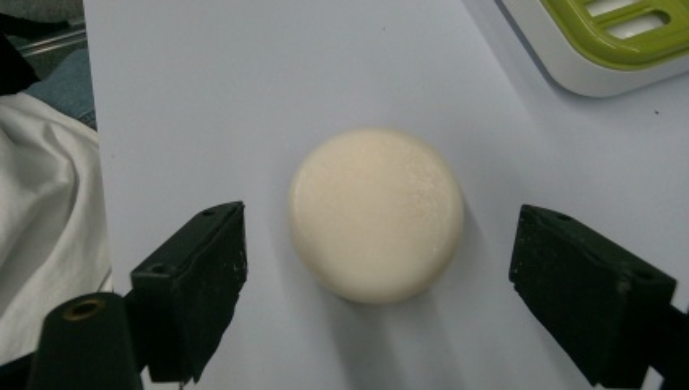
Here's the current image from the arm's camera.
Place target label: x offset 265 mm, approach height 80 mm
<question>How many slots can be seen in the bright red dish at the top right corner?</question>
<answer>The dish is green, not red; two slots show.</answer>
<question>Give me the range from the camera to the round cream soap bar at (376,213).</question>
<answer>4.8 inches</answer>
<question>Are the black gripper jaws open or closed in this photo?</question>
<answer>The gripper is open.</answer>
<question>Along the optical axis, what's the offset from the spot at (532,329) to the spot at (290,25)?</question>
<answer>2.3 inches</answer>
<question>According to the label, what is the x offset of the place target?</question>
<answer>265 mm</answer>
<question>how far away is the spot at (203,83) from the camera in this shot</question>
<answer>7.5 inches</answer>
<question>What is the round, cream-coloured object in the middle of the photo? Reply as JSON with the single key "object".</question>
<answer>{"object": "bar of soap"}</answer>
